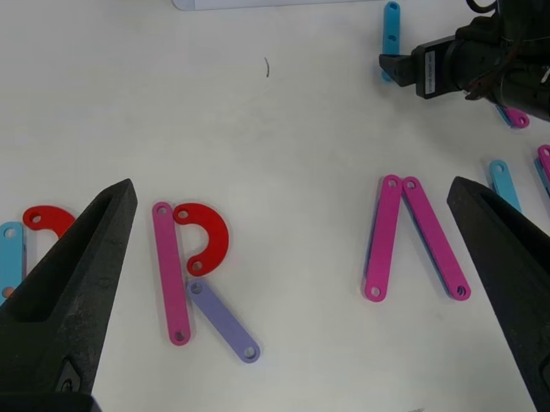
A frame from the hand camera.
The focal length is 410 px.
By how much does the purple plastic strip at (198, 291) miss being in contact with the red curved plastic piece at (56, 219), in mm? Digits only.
117
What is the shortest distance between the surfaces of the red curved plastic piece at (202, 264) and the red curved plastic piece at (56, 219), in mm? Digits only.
87
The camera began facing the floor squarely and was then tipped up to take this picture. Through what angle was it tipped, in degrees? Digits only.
24
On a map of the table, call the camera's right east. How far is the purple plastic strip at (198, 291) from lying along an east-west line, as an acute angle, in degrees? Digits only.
47
